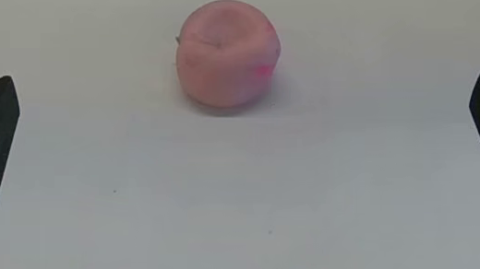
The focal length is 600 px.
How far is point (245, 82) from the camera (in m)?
0.324
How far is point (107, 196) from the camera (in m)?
0.301
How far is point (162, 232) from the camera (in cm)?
28.6
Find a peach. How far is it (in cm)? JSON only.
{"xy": [230, 46], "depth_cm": 31.8}
